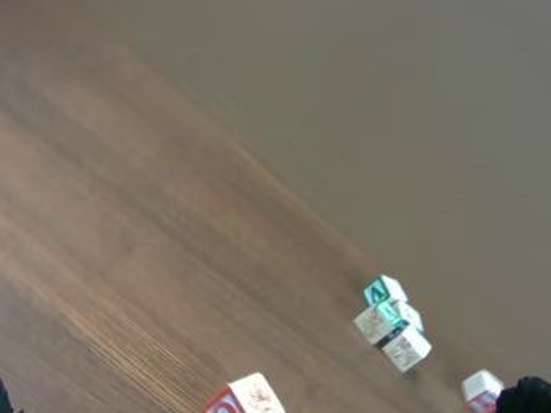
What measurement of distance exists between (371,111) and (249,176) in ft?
0.508

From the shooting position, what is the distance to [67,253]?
0.318 metres

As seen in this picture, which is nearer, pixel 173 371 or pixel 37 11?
pixel 173 371

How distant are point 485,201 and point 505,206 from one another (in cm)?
2.3

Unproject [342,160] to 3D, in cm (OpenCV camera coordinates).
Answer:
(7.9, -5.4, 61.0)

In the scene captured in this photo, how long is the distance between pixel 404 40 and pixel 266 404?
40.7 centimetres

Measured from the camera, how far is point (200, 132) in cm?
58.4

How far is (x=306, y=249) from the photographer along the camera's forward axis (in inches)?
21.60

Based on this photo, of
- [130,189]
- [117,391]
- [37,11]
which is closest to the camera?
[117,391]

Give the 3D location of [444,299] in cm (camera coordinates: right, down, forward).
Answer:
(21.3, 11.9, 65.1)

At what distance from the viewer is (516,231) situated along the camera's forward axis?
0.598 meters

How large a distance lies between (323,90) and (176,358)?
1.209 ft

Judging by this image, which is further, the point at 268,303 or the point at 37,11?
the point at 37,11

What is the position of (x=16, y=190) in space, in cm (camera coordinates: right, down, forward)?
(-16.8, -1.0, 32.8)

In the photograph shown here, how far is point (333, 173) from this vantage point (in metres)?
0.619

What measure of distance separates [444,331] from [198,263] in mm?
372

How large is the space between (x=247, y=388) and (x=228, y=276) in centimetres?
13.4

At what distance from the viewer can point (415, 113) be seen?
1.875 ft

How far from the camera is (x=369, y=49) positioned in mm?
556

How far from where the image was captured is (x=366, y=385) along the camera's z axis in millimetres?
438

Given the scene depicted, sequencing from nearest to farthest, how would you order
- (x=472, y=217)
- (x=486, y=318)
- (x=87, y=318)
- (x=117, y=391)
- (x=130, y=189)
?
(x=117, y=391) → (x=87, y=318) → (x=130, y=189) → (x=472, y=217) → (x=486, y=318)

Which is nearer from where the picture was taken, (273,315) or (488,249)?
(273,315)

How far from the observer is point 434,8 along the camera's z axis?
0.528 m
